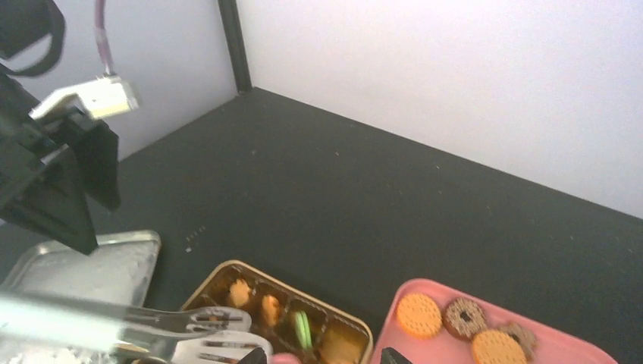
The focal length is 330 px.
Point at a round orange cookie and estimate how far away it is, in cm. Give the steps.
Pixel: (418, 310)
Endpoints: (396, 316), (440, 316)
Size in the image = 440 - 396 = 44 px
Actual size ≈ 4.7 cm
Distance = focal length · actual size / size in the image = 330 · 4.7 / 44 = 35.2 cm
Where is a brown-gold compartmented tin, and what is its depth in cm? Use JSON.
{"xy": [342, 335], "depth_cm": 31.6}
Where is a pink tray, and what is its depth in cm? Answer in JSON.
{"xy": [561, 348], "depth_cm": 32.8}
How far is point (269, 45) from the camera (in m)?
0.739
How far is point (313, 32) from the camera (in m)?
0.644
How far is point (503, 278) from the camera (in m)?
0.393
